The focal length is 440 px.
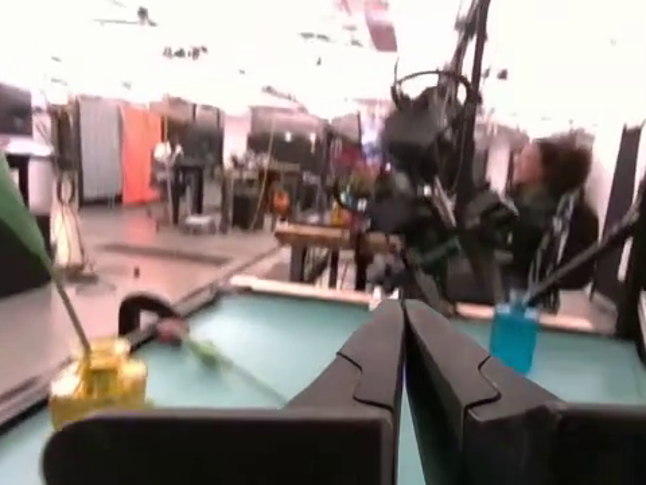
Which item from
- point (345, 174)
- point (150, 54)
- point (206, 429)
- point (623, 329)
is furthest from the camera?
point (150, 54)

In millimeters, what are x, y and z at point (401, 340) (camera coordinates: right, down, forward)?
(15, 18, 79)

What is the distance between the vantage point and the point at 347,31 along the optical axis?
528.5 centimetres

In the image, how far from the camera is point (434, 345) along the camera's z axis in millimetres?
77

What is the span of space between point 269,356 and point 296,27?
17.713 ft

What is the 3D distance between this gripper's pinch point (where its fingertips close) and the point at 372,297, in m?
0.79

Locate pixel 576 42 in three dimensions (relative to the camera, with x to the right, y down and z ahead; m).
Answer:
(2.593, -2.048, 4.198)

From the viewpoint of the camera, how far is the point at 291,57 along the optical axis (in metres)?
5.33

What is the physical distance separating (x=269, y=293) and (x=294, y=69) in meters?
4.99

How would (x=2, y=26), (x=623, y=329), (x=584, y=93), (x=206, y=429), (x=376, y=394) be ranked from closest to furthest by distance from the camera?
(x=206, y=429)
(x=376, y=394)
(x=623, y=329)
(x=2, y=26)
(x=584, y=93)

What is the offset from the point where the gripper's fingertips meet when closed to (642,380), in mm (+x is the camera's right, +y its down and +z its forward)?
(442, 180, 473)

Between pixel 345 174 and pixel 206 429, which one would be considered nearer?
pixel 206 429

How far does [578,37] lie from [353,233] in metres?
3.95

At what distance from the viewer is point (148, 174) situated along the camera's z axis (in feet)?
17.88

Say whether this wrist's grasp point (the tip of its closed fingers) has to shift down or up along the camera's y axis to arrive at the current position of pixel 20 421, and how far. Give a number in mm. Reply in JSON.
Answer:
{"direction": "down", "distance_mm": 150}

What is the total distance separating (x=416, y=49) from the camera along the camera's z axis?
502.9 cm

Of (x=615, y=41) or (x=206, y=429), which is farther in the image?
(x=615, y=41)

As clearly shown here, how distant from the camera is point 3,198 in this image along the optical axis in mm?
343

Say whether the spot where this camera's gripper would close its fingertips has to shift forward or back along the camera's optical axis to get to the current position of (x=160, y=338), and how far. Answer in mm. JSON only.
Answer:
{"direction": "forward", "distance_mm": 534}

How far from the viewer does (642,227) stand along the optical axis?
0.65 m

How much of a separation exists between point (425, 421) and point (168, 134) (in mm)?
5837

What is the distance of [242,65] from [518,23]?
3156 mm

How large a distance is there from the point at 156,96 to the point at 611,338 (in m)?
5.58

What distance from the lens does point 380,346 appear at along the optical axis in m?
0.08

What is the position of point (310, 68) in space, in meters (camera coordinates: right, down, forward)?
(-0.142, -2.127, 5.364)

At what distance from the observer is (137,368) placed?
409 mm

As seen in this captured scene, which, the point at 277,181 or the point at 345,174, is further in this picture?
the point at 277,181
